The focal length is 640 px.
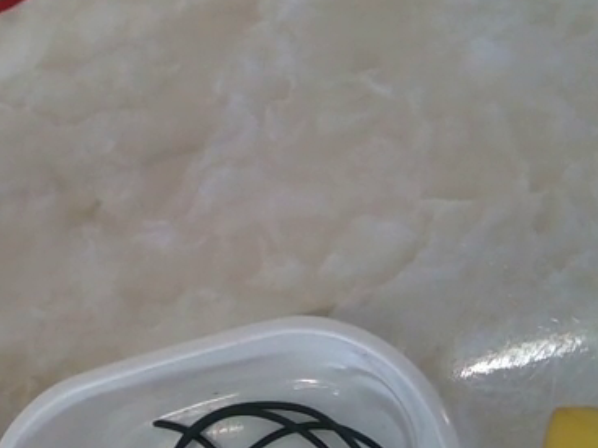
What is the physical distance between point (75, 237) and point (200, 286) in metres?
0.067

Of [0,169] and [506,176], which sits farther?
[0,169]

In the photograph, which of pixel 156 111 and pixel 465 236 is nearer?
pixel 465 236

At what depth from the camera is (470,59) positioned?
0.969 ft

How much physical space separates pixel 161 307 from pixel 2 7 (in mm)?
189

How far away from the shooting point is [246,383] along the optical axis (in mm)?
270

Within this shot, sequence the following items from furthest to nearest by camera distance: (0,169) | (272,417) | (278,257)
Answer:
(0,169), (278,257), (272,417)

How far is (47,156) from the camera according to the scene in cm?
30.7

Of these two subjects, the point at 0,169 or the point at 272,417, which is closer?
the point at 272,417

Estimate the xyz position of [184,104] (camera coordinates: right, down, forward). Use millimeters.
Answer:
(-56, -58, 305)

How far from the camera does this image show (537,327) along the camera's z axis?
270mm

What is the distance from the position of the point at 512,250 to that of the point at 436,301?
1.49 inches

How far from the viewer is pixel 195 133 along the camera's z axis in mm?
301

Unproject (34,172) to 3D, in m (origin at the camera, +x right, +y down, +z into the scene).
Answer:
(-0.132, -0.025, 0.306)

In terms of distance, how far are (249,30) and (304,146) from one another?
0.219 ft

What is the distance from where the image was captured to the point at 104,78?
0.312 meters

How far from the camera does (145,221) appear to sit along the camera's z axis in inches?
11.62

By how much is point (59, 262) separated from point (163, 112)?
0.088 m

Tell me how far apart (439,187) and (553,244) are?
0.051 m

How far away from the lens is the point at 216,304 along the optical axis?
284mm

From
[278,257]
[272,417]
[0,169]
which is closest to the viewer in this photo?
[272,417]

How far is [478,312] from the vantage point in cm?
27.4

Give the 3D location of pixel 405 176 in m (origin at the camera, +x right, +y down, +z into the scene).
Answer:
(0.046, -0.021, 0.288)
